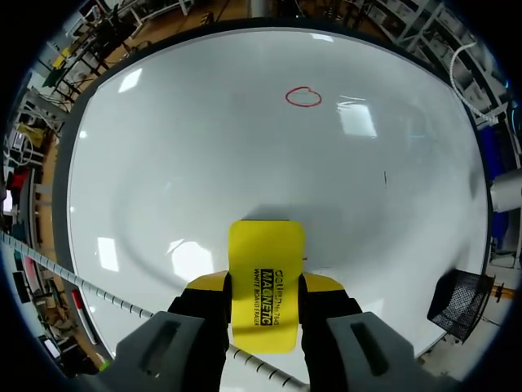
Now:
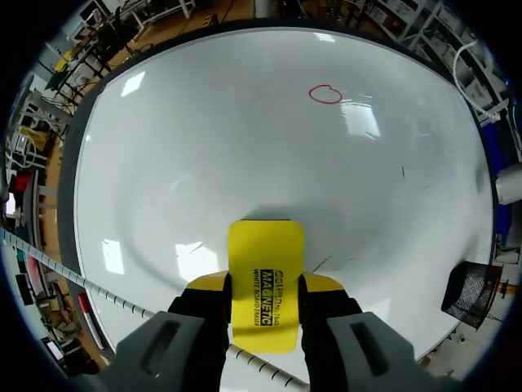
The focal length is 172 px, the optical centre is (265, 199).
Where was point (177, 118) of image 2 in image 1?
[172, 119]
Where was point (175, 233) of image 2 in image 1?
[170, 233]
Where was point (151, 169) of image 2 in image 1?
[147, 169]
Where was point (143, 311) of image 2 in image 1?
[141, 311]
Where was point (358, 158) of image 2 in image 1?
[352, 160]
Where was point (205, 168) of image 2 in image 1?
[200, 169]
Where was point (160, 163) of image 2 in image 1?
[155, 164]
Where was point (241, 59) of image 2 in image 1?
[237, 58]
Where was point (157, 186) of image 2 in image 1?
[152, 186]
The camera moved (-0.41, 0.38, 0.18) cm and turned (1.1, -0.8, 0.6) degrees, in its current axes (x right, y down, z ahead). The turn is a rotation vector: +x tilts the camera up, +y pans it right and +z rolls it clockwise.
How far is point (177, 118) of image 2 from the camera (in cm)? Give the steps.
In image 1: (172, 119)
Lens distortion: too large to triangulate
Depth by eye ≈ 14.7 cm
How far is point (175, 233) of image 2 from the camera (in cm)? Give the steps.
In image 1: (170, 233)
Lens distortion: too large to triangulate
Depth by eye ≈ 13.5 cm
